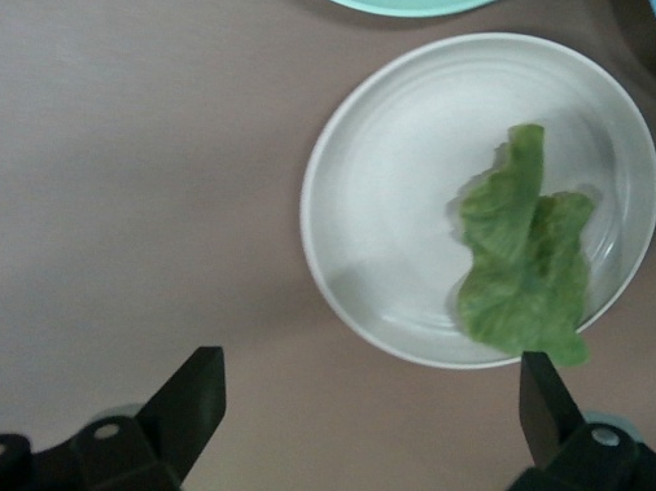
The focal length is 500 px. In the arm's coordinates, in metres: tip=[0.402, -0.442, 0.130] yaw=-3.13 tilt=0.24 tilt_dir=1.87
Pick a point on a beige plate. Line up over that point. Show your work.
Beige plate: pixel (376, 206)
Going straight down, the gripper lands at: (370, 221)
Gap right in the image ≈ 0.004 m
Gap up in the image ≈ 0.009 m
Image right, in the arm's axes = (cos(yaw), sin(yaw)) = (cos(-3.13), sin(-3.13)) = (-1.000, -0.012)
Image up, in the arm's axes = (-sin(yaw), cos(yaw)) = (0.012, -1.000)
Move = gap right × image right + gap up × image up = 0.004 × (-1.000, -0.012) + 0.009 × (0.012, -1.000) = (-0.004, -0.009) m
New position = tip + move = (0.402, -0.442) + (-0.004, -0.009) = (0.398, -0.451) m
Length of the move = √((-0.004)² + (-0.009)²) = 0.010 m
Already lined up (within 0.02 m)? 0.010 < 0.02, so yes
